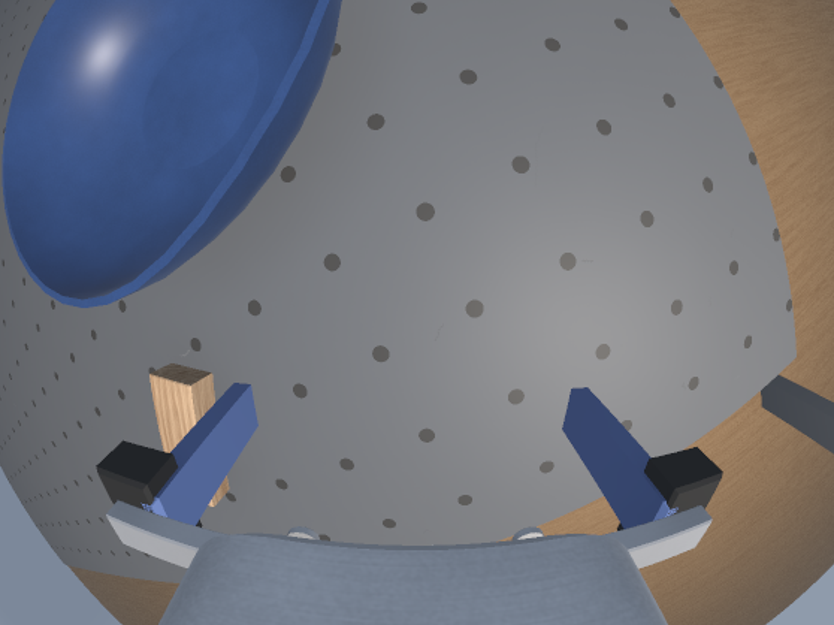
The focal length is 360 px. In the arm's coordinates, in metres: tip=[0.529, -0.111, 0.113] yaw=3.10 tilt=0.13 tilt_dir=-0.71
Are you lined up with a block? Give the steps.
Block: pixel (183, 405)
Going straight down, the gripper lands at: (420, 368)
Error right in the image ~ -0.111 m
Error up in the image ~ -0.023 m
Image right, in the arm's axes = (cos(yaw), sin(yaw)) = (cos(3.10), sin(3.10)) = (-0.999, 0.042)
Image up, in the arm's axes = (-sin(yaw), cos(yaw)) = (-0.042, -0.999)
Move = error right * image right + error up * image up = -0.111 * (-0.999, 0.042) + (-0.023) * (-0.042, -0.999) = (0.112, 0.018) m
Goal = tip + move = (0.529, -0.111) + (0.112, 0.018) = (0.641, -0.093) m
Distance to move = sqrt(0.112**2 + 0.018**2) = 0.113 m
Lined up (within 0.02 m)? 0.113 >= 0.02, so no
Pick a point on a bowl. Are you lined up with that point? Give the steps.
Bowl: pixel (168, 87)
Going straight down, the gripper lands at: (420, 368)
Error right in the image ~ -0.134 m
Error up in the image ~ 0.139 m
Image right, in the arm's axes = (cos(yaw), sin(yaw)) = (cos(3.10), sin(3.10)) = (-0.999, 0.042)
Image up, in the arm's axes = (-sin(yaw), cos(yaw)) = (-0.042, -0.999)
Move = error right * image right + error up * image up = -0.134 * (-0.999, 0.042) + 0.139 * (-0.042, -0.999) = (0.128, -0.144) m
Goal = tip + move = (0.529, -0.111) + (0.128, -0.144) = (0.657, -0.255) m
Distance to move = sqrt(0.128**2 + (-0.144)**2) = 0.193 m
Lined up (within 0.02 m)? 0.193 >= 0.02, so no
